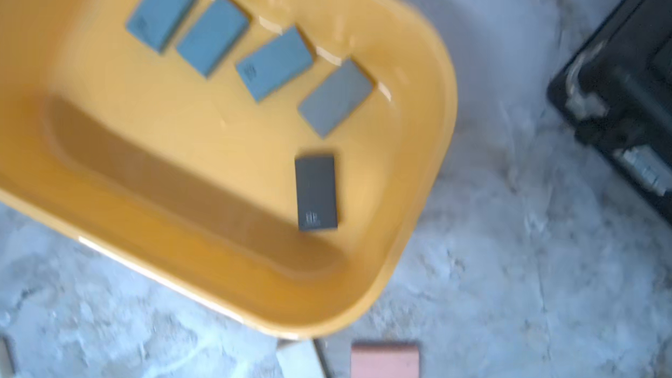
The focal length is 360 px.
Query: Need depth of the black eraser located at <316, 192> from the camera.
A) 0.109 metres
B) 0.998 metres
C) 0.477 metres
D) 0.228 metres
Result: D
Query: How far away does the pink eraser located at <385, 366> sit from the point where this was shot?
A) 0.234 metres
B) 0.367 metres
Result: A
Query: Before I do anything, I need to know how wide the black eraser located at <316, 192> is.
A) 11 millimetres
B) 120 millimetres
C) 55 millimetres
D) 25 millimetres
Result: D
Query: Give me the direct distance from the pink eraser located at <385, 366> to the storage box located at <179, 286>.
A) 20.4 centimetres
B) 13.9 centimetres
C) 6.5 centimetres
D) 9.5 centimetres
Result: B
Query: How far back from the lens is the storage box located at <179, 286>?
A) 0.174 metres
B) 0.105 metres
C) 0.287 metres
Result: A
